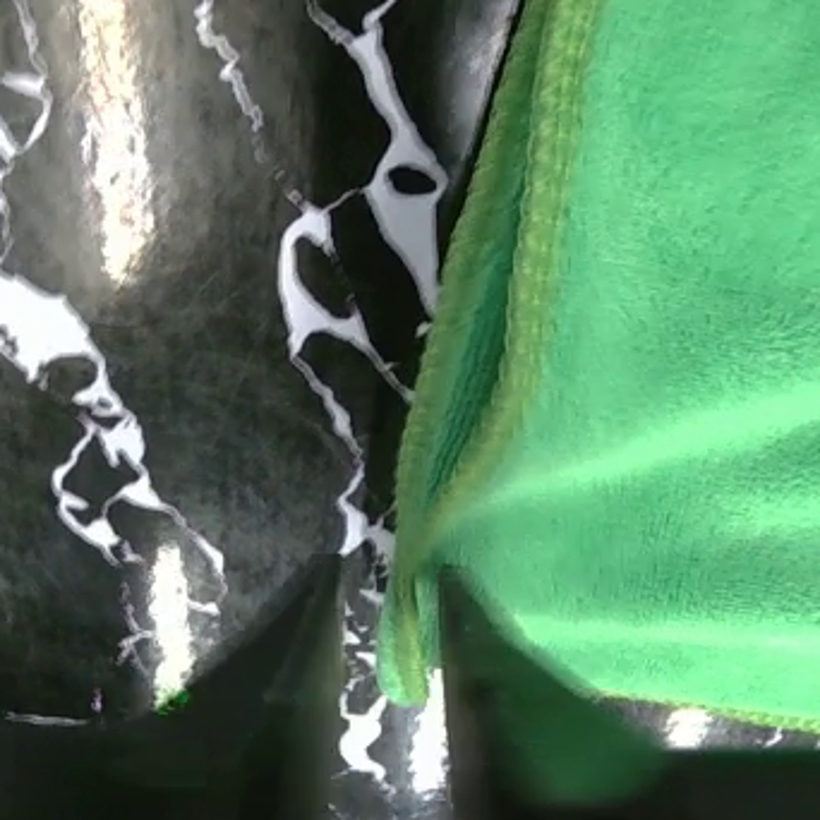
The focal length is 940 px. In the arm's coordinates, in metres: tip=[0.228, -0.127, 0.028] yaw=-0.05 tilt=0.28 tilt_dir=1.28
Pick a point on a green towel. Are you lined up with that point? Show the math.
Green towel: pixel (785, 439)
Going straight down, the gripper lands at: (387, 562)
Error right in the picture ≈ 0.063 m
Error up in the picture ≈ 0.020 m
Picture right, in the arm's axes = (cos(yaw), sin(yaw)) = (cos(-0.05), sin(-0.05)) = (0.999, -0.050)
Picture up, in the arm's axes = (-sin(yaw), cos(yaw)) = (0.050, 0.999)
Move = error right × picture right + error up × picture up = 0.063 × (0.999, -0.050) + 0.020 × (0.050, 0.999) = (0.064, 0.017) m
New position = tip + move = (0.228, -0.127) + (0.064, 0.017) = (0.292, -0.110) m
Distance to move = √(0.064² + 0.017²) = 0.066 m
Lined up (within 0.02 m)? 0.066 ≥ 0.02, so no
